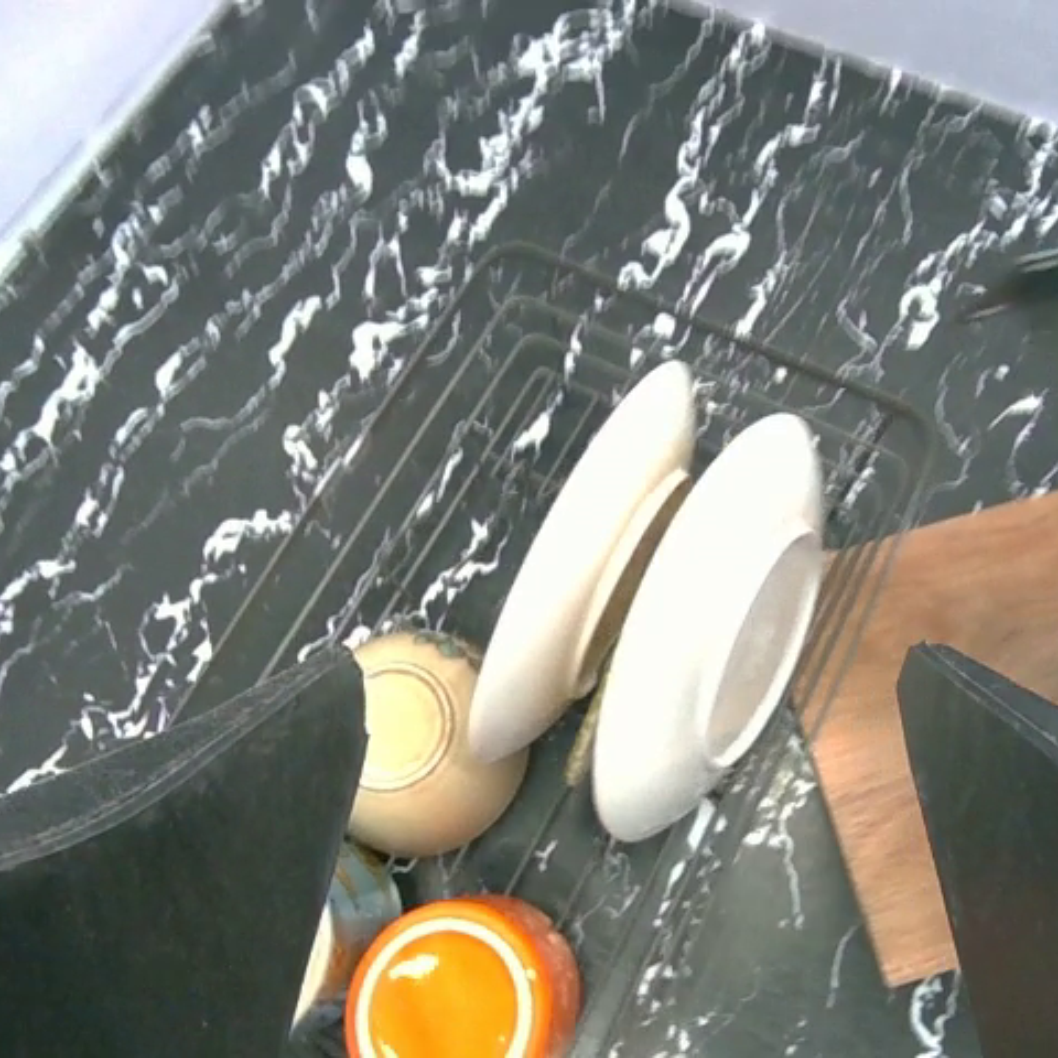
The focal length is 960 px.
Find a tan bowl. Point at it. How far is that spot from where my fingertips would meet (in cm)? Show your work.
Where the fingertips would meet: at (635, 661), depth ~ 14.9 cm
Tan bowl: at (435, 794), depth ~ 43.0 cm
Forward = object depth - fingertip depth = 43.0 - 14.9 = 28.1 cm
Right of the fingertips ~ -9.4 cm
Down from the fingertips ~ 9.6 cm
Straight-line distance = sqrt(forward**2 + right**2 + down**2) = sqrt(28.1**2 + (-9.4)**2 + 9.6**2) = 31.1 cm
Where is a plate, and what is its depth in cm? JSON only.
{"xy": [713, 633], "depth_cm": 36.0}
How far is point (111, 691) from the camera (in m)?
0.537
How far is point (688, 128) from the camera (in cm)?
65.7
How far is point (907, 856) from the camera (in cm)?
48.1
